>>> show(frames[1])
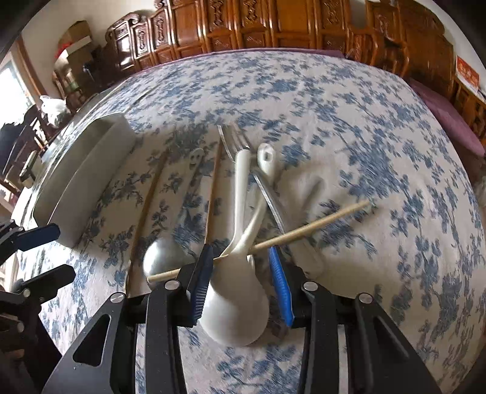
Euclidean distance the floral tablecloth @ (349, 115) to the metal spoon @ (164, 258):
28.2 cm
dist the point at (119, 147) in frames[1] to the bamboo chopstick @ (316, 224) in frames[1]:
26.4 cm
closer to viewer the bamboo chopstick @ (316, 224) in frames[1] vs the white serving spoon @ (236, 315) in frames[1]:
the white serving spoon
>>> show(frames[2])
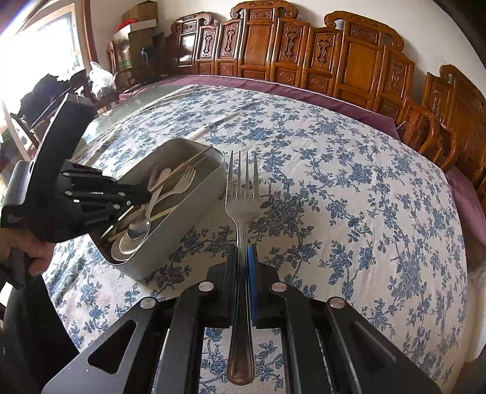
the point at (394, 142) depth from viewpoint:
40.4 cm
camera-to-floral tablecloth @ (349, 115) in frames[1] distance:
21.0 cm
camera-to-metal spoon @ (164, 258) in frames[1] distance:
13.4 cm
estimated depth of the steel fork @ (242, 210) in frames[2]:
14.6 cm
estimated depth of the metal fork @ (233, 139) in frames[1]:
20.9 cm
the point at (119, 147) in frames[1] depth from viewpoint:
21.7 cm
